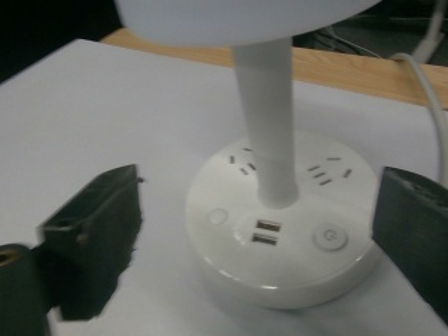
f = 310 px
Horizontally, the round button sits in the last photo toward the right.
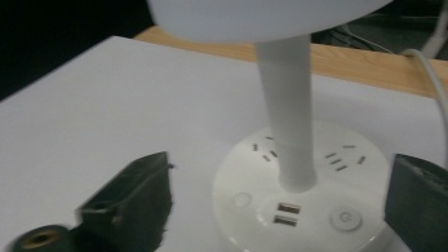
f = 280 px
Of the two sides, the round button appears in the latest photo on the right.
